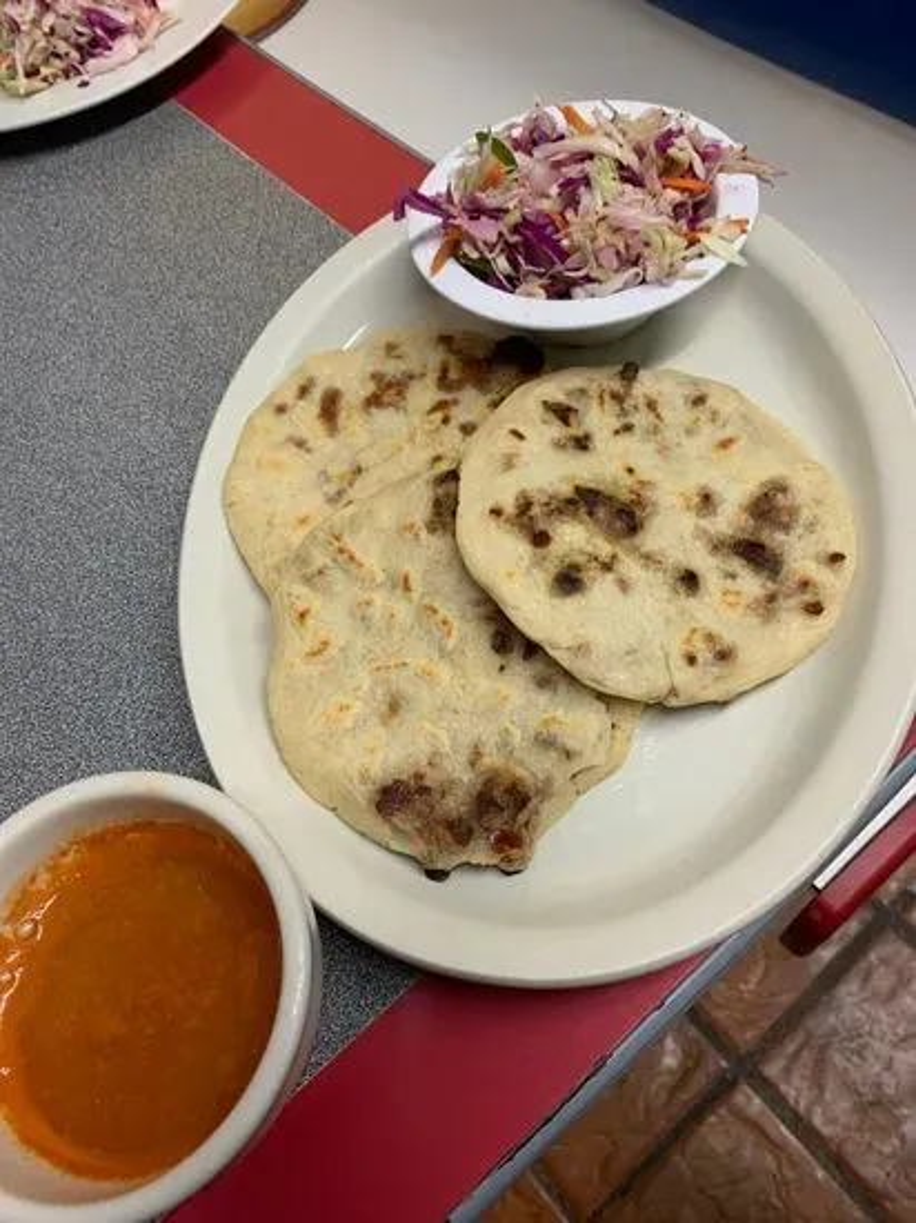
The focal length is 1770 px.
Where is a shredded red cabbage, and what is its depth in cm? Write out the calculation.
Location: (590, 203)
Edge pixels: (399, 216), (772, 176)
Apparent size = √((772 - 399)² + (216 - 176)²) = 375 px
Actual size ≈ 12.1 cm
Distance from the camera = focal length · actual size / apparent size = 1770 · 12.1 / 375 = 57.1 cm
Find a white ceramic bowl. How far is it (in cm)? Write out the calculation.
Location: (572, 310)
Edge pixels: (430, 283), (750, 230)
Apparent size = √((750 - 430)² + (283 - 230)²) = 324 px
Actual size ≈ 10.2 cm
Distance from the camera = focal length · actual size / apparent size = 1770 · 10.2 / 324 = 55.7 cm
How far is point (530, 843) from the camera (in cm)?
50.2
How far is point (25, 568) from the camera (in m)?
0.608
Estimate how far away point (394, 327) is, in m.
0.604
